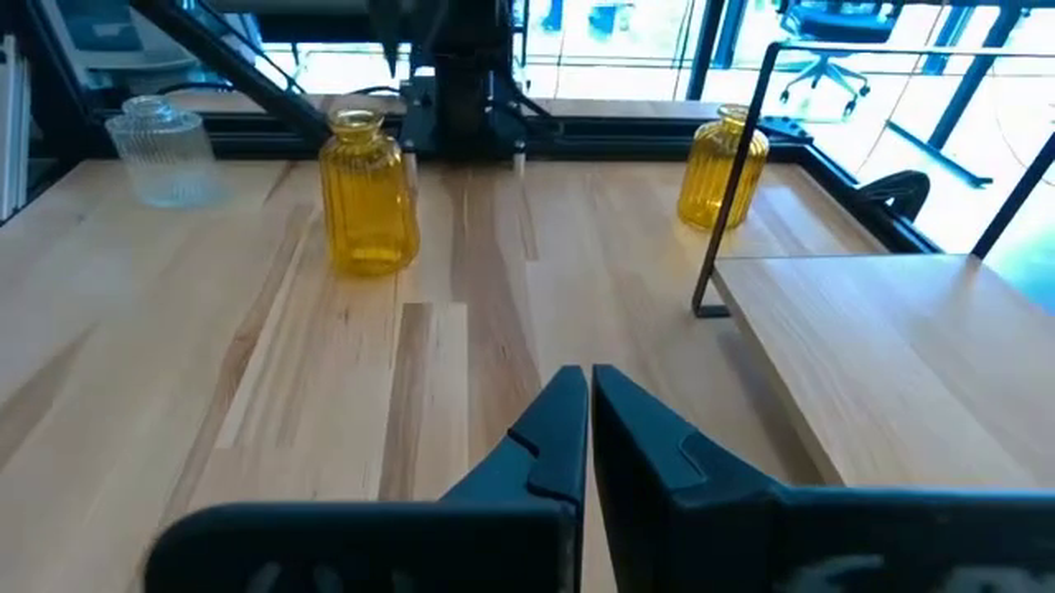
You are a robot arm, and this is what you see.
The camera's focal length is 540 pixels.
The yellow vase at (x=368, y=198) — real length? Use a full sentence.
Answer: Tip to tip, the yellow vase at (x=368, y=198) measures about 11.3 cm.
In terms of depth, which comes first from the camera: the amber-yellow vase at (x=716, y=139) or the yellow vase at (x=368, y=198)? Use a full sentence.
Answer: Depth-wise, of the amber-yellow vase at (x=716, y=139) and the yellow vase at (x=368, y=198), the nearer is the yellow vase.
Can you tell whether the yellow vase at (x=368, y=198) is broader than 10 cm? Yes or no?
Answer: No.
